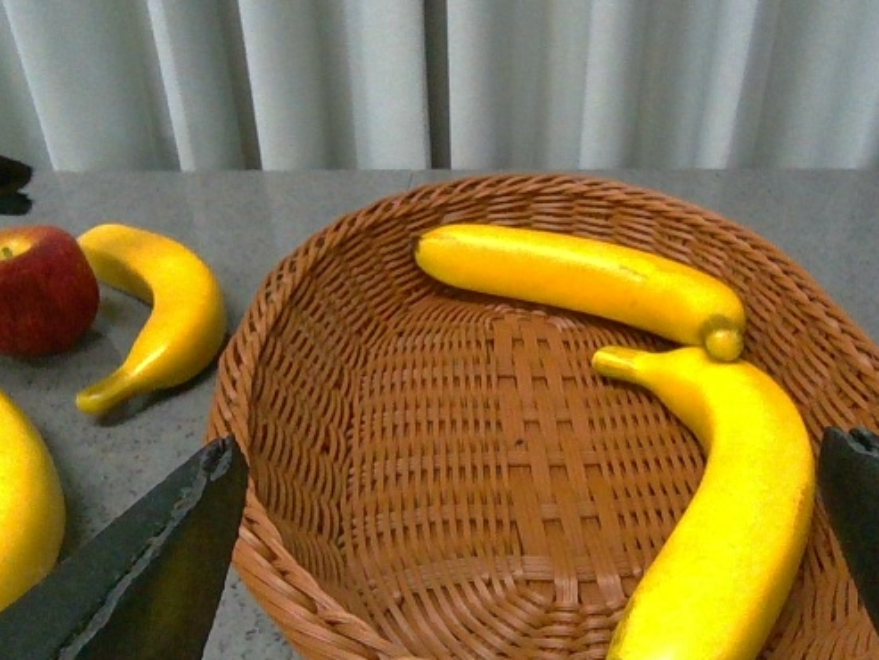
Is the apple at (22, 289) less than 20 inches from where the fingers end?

yes

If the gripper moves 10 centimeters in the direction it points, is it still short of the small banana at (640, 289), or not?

yes

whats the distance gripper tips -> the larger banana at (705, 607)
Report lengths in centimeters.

approx. 13.1 centimeters

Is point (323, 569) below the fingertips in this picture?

yes

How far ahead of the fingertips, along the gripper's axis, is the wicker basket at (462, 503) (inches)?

approx. 5.0 inches

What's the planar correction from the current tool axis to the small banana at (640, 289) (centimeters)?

8.4 centimeters to the right; 10.7 centimeters down

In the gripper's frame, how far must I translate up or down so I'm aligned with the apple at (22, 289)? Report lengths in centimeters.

11.0 centimeters down

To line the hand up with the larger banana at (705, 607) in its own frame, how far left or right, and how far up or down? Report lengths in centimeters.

6.2 centimeters to the right; 10.4 centimeters down

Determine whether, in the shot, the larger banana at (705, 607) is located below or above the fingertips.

below

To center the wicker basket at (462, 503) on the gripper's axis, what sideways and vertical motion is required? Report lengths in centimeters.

0.5 centimeters to the left; 14.6 centimeters down

